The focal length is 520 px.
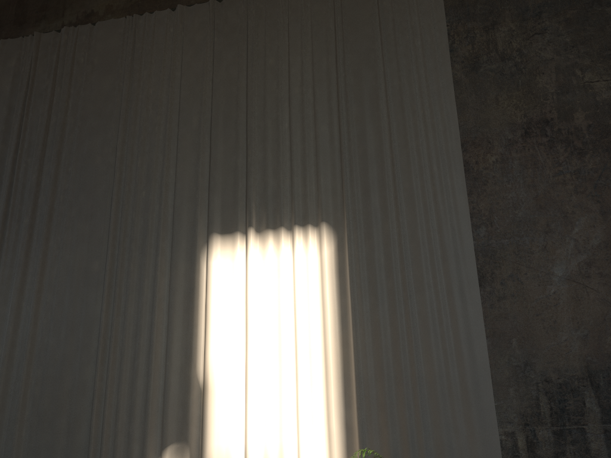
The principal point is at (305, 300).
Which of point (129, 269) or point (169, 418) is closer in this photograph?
point (169, 418)

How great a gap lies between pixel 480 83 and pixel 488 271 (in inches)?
112

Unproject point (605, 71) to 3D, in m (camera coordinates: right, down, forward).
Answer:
(4.11, -3.14, 7.19)

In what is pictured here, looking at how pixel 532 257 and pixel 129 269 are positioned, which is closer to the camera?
pixel 532 257

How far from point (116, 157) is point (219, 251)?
240cm

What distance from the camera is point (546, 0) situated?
769 cm

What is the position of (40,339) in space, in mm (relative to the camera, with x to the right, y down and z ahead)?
(-3807, 564, 7544)

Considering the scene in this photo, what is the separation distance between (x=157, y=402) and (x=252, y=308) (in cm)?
178

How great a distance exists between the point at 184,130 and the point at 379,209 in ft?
10.9

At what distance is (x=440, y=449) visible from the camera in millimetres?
6104

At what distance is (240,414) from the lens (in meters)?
6.70

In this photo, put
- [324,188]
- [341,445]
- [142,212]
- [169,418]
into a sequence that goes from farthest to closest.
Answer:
[142,212]
[324,188]
[169,418]
[341,445]

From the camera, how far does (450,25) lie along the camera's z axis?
788 cm

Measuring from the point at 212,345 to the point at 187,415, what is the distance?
0.95 meters

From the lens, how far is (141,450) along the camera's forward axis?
678cm

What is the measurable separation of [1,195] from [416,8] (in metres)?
7.12

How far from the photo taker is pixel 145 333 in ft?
23.8

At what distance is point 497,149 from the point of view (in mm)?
7178

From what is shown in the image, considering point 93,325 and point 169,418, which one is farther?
point 93,325

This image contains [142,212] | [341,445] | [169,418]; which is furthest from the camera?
[142,212]

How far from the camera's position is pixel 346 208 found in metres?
7.11

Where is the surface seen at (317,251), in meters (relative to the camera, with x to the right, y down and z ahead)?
(0.16, -0.65, 7.14)

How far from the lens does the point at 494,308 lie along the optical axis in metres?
6.59
